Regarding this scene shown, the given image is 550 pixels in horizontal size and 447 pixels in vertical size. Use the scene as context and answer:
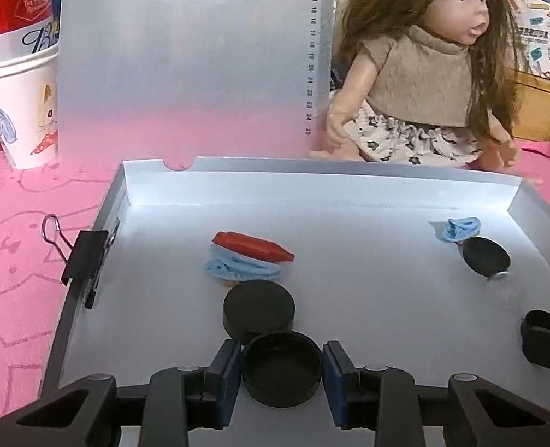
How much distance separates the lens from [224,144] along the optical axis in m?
0.32

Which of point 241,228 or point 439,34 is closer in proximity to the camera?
point 241,228

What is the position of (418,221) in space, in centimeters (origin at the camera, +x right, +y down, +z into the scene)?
(9.9, -0.3, 26.9)

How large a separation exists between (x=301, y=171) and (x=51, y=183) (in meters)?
0.19

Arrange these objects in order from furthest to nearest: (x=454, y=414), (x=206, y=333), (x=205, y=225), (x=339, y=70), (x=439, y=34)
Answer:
(x=339, y=70)
(x=439, y=34)
(x=205, y=225)
(x=206, y=333)
(x=454, y=414)

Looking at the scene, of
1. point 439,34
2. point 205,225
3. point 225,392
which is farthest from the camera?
point 439,34

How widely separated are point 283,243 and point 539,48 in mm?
412

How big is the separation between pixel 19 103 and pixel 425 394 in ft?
1.06

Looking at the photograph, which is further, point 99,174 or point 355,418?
point 99,174

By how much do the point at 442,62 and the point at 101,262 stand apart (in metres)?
0.30

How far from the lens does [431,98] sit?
0.33 metres

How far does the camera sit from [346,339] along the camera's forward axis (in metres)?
0.19

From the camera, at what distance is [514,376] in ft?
0.56

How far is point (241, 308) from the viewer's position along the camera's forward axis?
18.3 centimetres

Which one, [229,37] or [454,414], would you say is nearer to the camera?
[454,414]

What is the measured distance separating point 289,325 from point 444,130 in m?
0.26

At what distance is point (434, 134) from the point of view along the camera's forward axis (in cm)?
34.6

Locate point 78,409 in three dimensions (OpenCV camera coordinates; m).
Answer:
(-0.045, 0.041, 0.078)

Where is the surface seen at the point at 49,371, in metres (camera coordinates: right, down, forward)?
(-0.082, 0.052, 0.123)

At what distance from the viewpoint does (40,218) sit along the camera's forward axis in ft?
0.81

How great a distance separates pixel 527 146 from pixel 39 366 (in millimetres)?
524

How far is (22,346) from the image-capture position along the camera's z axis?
0.539 feet

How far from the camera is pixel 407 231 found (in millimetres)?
259
